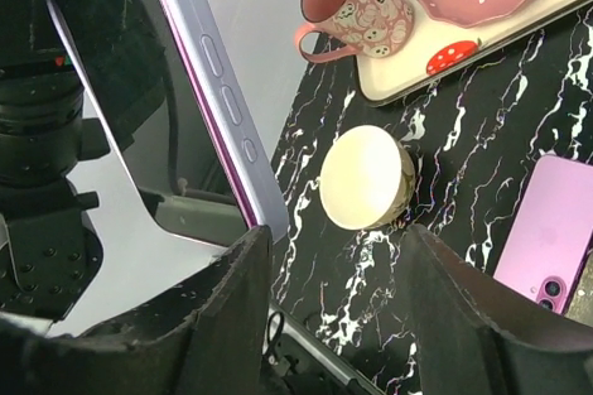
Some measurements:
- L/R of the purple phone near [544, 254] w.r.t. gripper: right
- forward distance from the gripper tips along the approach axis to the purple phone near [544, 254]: 15.3 cm
